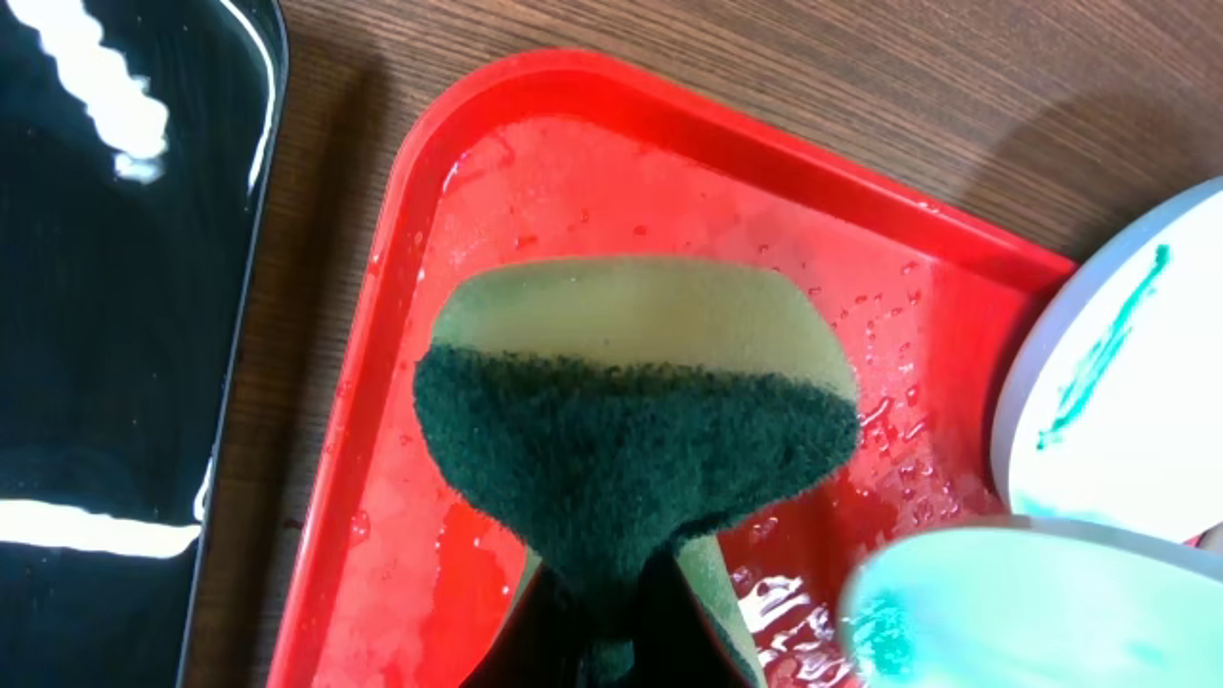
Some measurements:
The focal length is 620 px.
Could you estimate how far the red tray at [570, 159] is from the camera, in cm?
Somewhere near 18.0 cm.
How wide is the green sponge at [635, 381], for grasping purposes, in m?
My estimate is 0.049 m.
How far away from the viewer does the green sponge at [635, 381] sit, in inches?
The depth is 2.7 in.
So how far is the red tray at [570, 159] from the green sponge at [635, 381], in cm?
I get 12.5 cm.
